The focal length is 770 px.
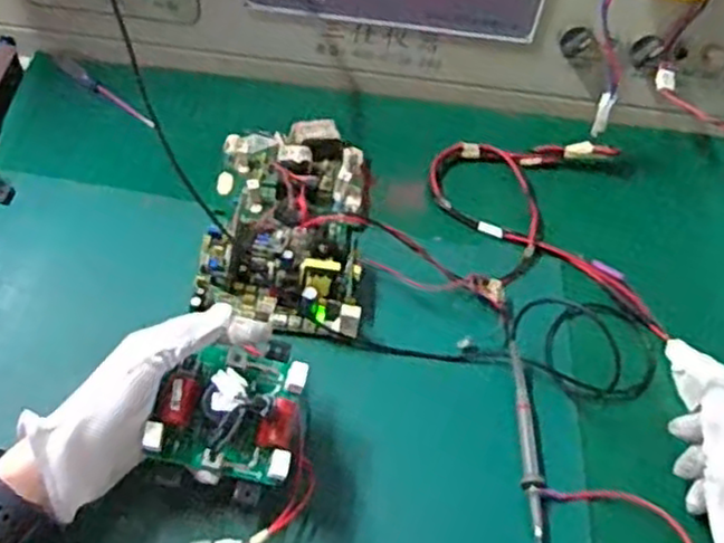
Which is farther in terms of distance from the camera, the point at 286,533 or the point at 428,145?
the point at 428,145

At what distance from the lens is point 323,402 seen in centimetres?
53.3

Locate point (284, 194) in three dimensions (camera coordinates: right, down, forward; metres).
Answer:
(-0.064, -0.062, 0.620)

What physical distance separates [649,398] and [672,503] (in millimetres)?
79

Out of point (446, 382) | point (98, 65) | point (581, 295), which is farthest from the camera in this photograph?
point (98, 65)

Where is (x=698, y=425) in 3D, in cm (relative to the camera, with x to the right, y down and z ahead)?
(21.3, 9.7, 52.6)

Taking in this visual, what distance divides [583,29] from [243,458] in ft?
1.560

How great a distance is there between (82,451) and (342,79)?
43.7cm

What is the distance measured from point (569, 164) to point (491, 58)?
0.389ft

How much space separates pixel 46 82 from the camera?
676 mm

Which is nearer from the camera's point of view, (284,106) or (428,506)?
(428,506)

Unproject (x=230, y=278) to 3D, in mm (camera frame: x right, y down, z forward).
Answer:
(-99, 5, 574)

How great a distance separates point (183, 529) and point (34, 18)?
0.499m

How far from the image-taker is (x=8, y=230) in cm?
59.1

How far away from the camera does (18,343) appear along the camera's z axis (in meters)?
0.536

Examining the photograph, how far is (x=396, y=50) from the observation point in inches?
27.81

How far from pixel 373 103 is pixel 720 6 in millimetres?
303

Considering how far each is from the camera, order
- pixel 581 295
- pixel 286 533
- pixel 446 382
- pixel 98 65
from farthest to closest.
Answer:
pixel 98 65 → pixel 581 295 → pixel 446 382 → pixel 286 533

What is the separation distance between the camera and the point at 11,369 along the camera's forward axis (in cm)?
52.1

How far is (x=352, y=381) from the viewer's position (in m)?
0.549

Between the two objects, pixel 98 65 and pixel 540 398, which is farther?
pixel 98 65

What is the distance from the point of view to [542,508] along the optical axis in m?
0.515

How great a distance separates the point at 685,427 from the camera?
53.1 cm
